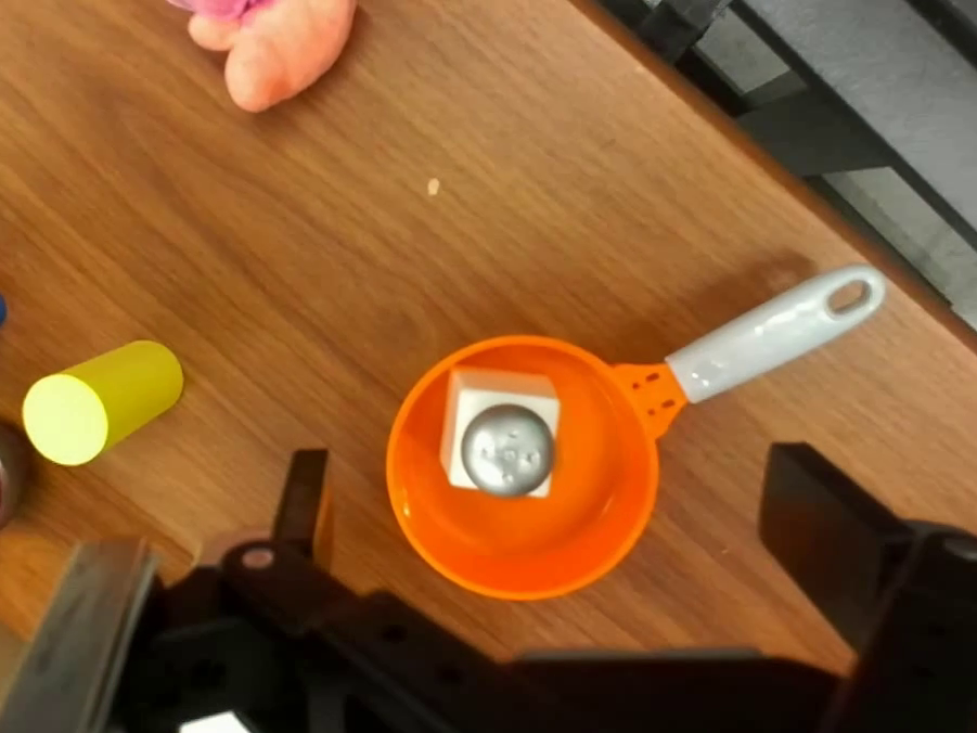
Who's closer to the camera, the coral plush toy seen at <284, 36> or the orange pan seen at <525, 549>? Answer: coral plush toy
What would you say the width of the yellow cylinder seen at <87, 404> is? In mm, please. A rough figure will do. Leave out the unit. Answer: 29
What's the span of the yellow cylinder seen at <87, 404> along its longest direction? In mm, please. A rough figure will do. Leave out the unit. Answer: 62
distance the coral plush toy seen at <284, 36> and the orange pan seen at <525, 549>
In mm, please. A rough figure will do. Leave out the unit. Answer: 192
